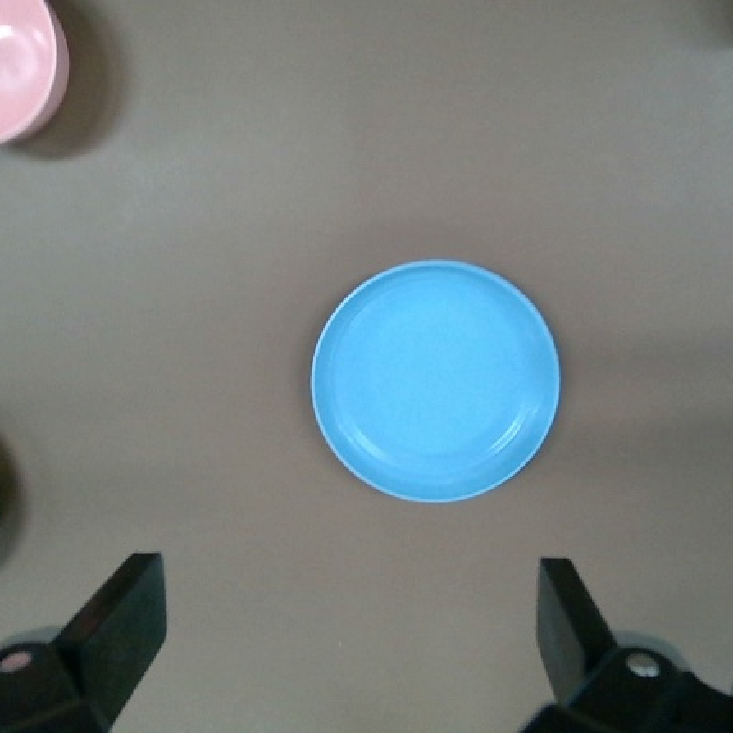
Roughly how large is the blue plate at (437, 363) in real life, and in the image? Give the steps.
True size ~ 20.0 cm
Edges: (312, 381), (558, 381)
Apparent size = 558 - 312 = 246 px
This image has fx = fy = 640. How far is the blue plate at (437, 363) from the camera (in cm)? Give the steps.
Distance = focal length * true size / apparent size = 640 * 20.0 / 246 = 52.0 cm
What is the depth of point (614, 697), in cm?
9.7
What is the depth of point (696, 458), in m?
0.537
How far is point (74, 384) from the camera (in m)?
0.541
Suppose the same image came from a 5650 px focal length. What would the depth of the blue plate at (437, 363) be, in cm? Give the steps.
Distance = focal length * true size / apparent size = 5650 * 20.0 / 246 = 459.3 cm
